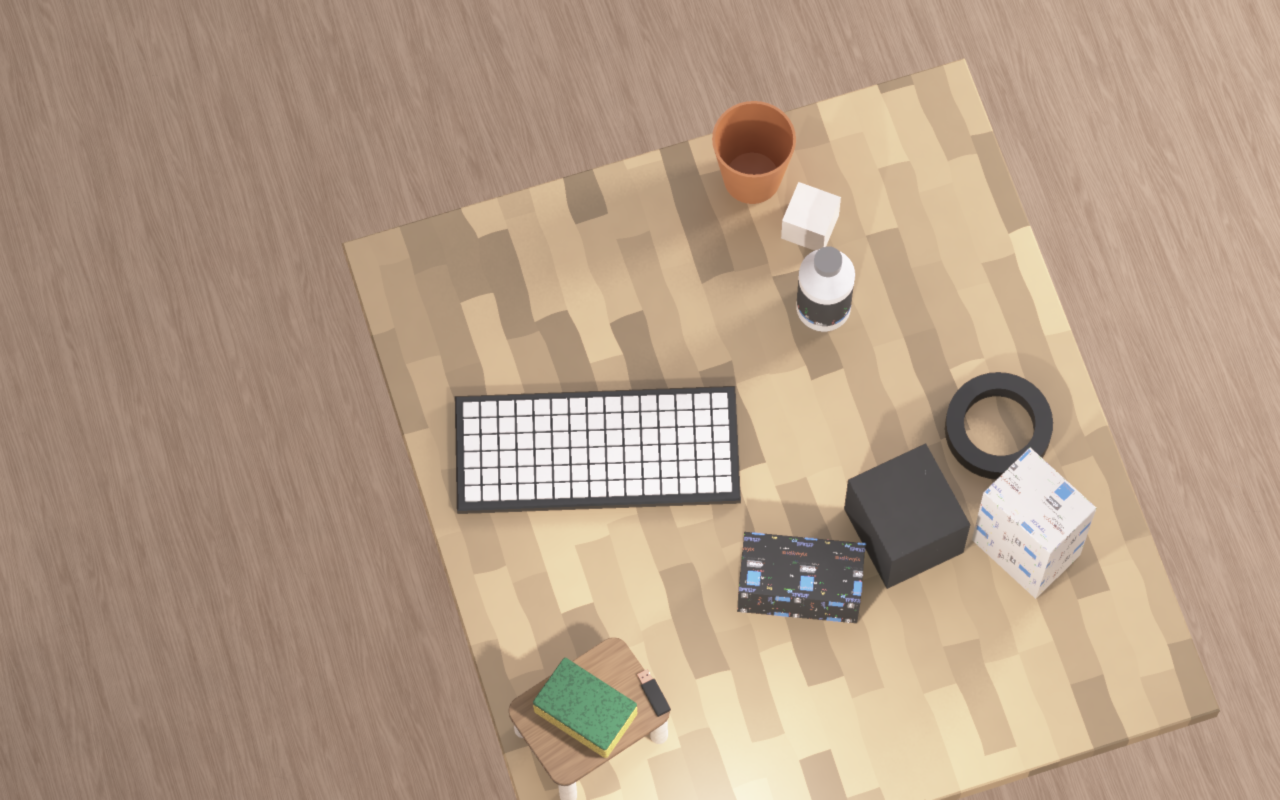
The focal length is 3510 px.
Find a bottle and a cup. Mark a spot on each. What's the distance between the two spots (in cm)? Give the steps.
Bottle: at (825, 289), depth ≈ 370.5 cm
Cup: at (753, 149), depth ≈ 386.2 cm
Difference across the image ≈ 17.4 cm
Depth difference = 386.2 - 370.5 = 15.7 cm
Distance = √(difference across the image² + depth difference²) = √(17.4² + 15.7²) = 23.4 cm
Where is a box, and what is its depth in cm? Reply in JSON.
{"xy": [1033, 523], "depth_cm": 355.5}
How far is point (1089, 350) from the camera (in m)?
4.682
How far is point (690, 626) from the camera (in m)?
3.683
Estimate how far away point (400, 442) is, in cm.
464.6
